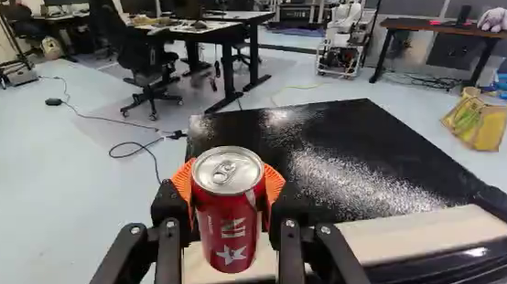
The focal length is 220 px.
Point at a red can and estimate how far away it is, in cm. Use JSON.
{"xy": [227, 173], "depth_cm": 16.1}
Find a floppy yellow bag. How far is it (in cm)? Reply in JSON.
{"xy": [478, 121], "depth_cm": 153.6}
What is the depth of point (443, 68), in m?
2.57
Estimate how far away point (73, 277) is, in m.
0.98
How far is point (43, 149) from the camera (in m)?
1.85
